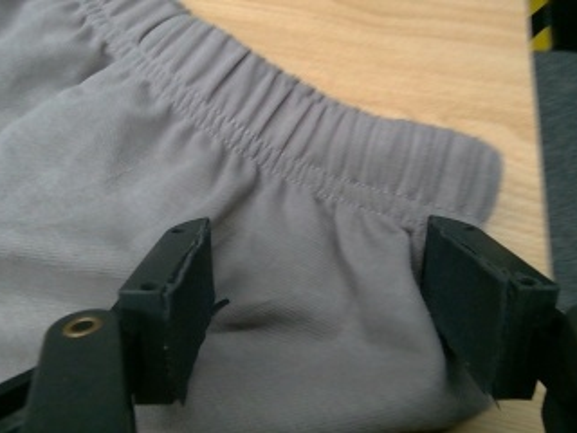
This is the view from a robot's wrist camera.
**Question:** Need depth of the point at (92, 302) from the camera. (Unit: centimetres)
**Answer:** 10.4 cm

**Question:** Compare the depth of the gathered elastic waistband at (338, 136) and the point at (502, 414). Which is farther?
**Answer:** the gathered elastic waistband at (338, 136)

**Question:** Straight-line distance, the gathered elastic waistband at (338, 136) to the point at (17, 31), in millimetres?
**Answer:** 150 mm

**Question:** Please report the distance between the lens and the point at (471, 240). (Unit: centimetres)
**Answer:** 8.4 cm

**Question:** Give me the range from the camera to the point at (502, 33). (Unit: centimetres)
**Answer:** 15.7 cm

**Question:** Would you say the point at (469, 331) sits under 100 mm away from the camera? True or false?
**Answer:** true

